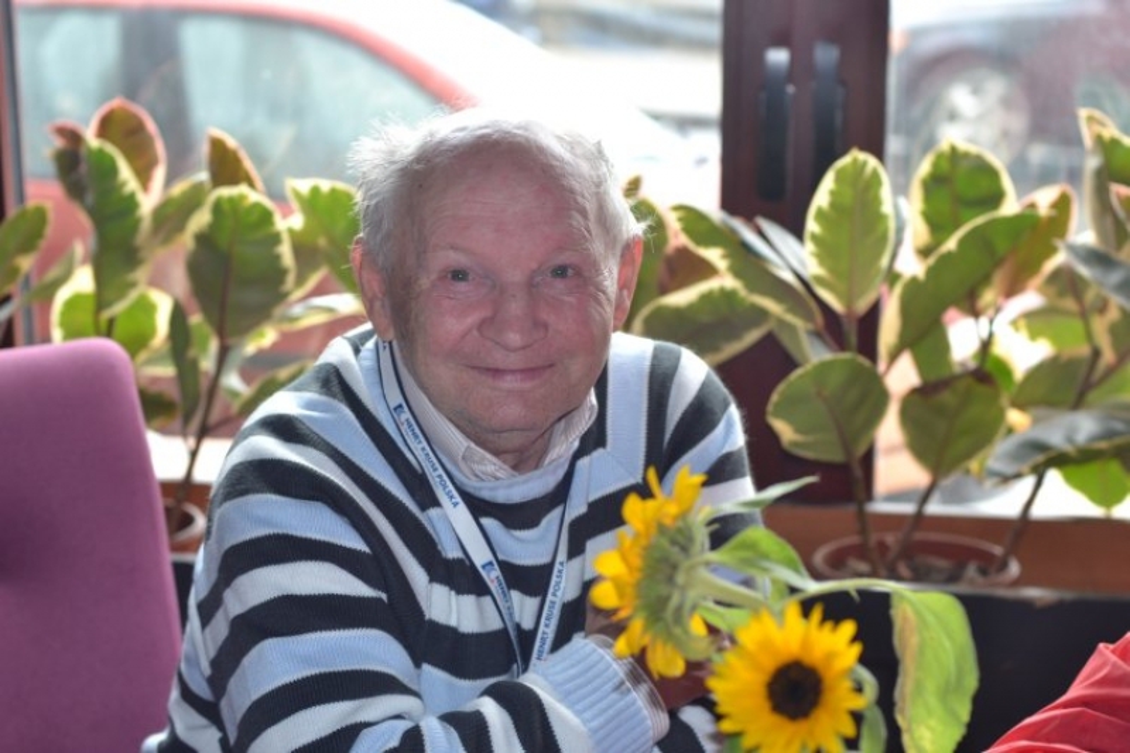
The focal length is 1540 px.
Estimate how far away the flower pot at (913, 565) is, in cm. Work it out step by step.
Endpoints: (813, 553), (1020, 565)
Actual size: about 31.7 cm
Size in pixels = sqrt((1020 - 813)^2 + (565 - 553)^2) = 207 px
Depth = focal length * actual size / size in pixels = 1540 * 31.7 / 207 = 235.8 cm
